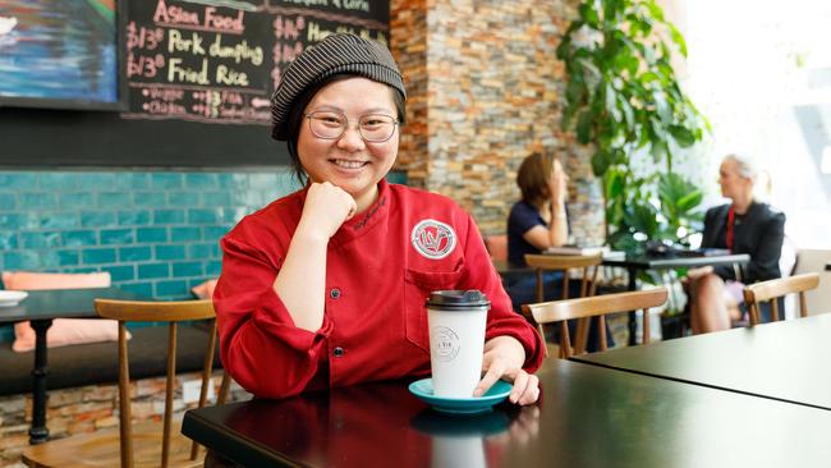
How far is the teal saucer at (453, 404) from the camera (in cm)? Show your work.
Endpoints: (407, 388), (511, 391)
True size ≈ 14.5 cm
Apparent size = √((511 − 407)² + (391 − 388)²) = 104 px
Focal length ≈ 880 px
Distance from the camera = focal length × true size / apparent size = 880 × 14.5 / 104 = 122.7 cm
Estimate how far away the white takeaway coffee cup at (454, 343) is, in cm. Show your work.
Endpoints: (458, 290), (458, 398)
True size ≈ 14.9 cm
Apparent size = 398 − 290 = 108 px
Distance from the camera = focal length × true size / apparent size = 880 × 14.9 / 108 = 121.4 cm
